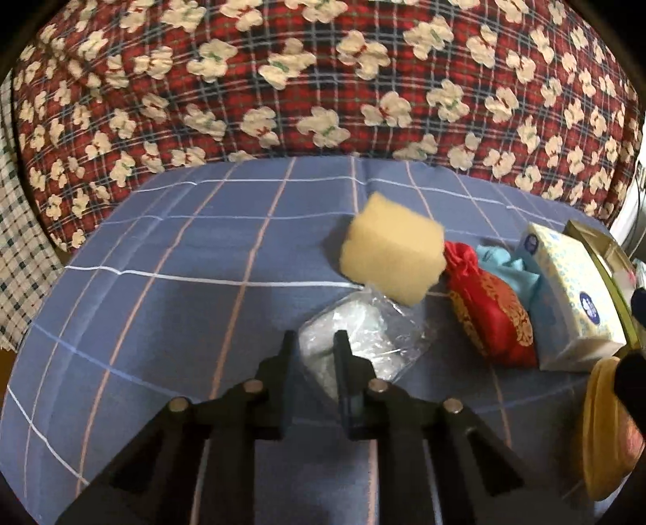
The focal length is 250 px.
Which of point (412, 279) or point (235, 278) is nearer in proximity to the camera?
point (412, 279)

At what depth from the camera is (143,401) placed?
0.11 m

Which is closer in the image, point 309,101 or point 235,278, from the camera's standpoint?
point 235,278

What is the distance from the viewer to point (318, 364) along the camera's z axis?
120 mm

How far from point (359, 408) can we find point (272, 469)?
0.224ft

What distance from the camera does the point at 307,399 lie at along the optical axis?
12.1 cm

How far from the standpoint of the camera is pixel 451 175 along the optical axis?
1.089 feet

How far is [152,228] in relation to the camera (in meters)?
0.24

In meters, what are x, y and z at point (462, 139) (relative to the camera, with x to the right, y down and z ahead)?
(0.243, -0.227, 0.312)

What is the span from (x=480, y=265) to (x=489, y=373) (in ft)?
0.32

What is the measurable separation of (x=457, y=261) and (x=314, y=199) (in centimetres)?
16.5

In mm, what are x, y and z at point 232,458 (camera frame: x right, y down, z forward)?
(-21, 45, 46)

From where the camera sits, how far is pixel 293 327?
0.507 ft

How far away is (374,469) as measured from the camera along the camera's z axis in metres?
0.09

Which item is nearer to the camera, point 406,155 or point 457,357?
point 457,357

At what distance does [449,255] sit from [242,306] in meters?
0.16

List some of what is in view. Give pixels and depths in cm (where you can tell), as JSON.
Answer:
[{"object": "clear plastic bag", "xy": [363, 343]}, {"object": "yellow sponge", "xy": [389, 253], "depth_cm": 14.3}]

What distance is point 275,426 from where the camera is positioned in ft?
0.21
